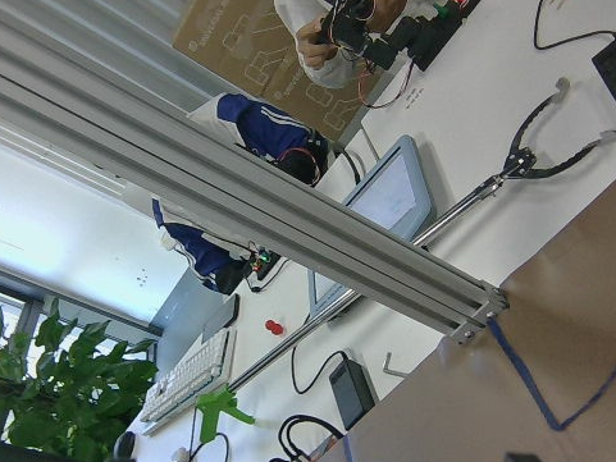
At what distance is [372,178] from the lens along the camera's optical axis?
103.8cm

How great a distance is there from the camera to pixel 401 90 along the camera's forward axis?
1163 mm

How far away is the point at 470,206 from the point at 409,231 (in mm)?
104

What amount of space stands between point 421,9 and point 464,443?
100.7cm

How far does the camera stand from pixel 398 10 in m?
1.26

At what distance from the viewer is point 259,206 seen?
1.630 feet

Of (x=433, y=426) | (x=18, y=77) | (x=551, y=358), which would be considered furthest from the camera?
(x=433, y=426)

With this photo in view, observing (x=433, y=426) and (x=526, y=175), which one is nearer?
(x=433, y=426)

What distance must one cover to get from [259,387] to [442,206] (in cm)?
49.7

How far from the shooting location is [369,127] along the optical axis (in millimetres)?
1207

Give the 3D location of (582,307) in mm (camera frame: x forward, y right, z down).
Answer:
(535, 240, 68)

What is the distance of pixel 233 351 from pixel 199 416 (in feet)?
0.55

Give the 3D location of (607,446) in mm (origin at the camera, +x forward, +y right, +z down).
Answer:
(463, 229, 165)

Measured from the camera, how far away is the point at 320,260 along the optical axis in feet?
1.76

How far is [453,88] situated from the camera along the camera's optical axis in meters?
1.01

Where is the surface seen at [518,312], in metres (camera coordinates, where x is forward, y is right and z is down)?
(0.590, 0.204, 0.080)

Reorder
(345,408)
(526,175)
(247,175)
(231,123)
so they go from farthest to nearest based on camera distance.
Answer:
(231,123), (345,408), (526,175), (247,175)

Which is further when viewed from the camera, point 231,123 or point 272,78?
point 272,78

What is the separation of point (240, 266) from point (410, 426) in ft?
3.75

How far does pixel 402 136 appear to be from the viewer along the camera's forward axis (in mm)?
1010

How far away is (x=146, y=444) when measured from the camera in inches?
58.59

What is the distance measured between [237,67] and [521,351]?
2.53 metres

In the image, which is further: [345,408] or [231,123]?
[231,123]
